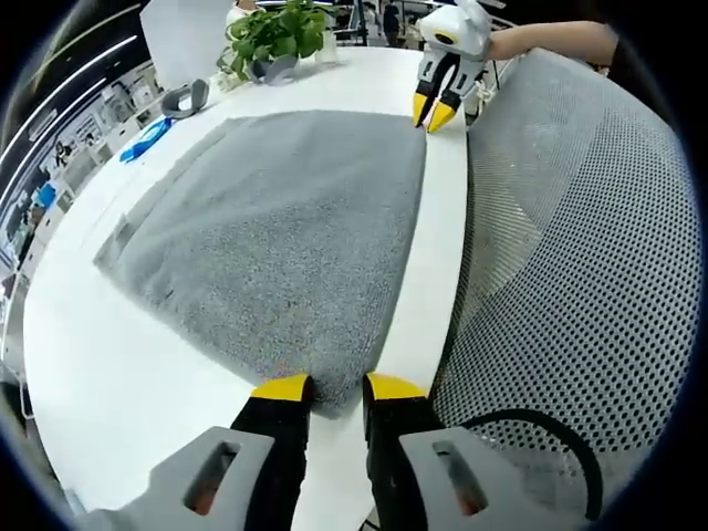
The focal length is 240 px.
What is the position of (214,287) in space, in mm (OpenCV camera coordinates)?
(-100, 13, 157)

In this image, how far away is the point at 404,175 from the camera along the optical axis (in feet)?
0.69

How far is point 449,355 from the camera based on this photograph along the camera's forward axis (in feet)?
0.43

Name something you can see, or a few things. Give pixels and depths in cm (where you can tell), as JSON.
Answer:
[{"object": "forearm", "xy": [553, 42]}, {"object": "white box", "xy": [183, 39]}, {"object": "white table", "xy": [122, 376]}, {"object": "grey towel", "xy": [288, 221], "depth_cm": 18.4}, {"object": "potted plant", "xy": [271, 39]}]

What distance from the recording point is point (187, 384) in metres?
0.12

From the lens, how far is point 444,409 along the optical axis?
0.363ft

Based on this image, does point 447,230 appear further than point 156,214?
No

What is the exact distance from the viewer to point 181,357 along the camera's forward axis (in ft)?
0.42

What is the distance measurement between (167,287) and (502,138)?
379mm

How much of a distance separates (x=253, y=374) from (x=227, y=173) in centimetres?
22.5

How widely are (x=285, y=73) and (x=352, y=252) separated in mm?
642

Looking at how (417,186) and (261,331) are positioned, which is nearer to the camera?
(261,331)

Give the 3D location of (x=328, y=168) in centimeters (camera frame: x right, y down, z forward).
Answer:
(-1.8, -10.0, 21.9)

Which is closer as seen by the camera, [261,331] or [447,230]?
[261,331]

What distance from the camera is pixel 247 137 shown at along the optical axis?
28.7cm

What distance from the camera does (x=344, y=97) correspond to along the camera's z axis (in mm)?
352

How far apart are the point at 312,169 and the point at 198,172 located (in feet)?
0.56

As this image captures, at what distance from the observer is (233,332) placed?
139mm
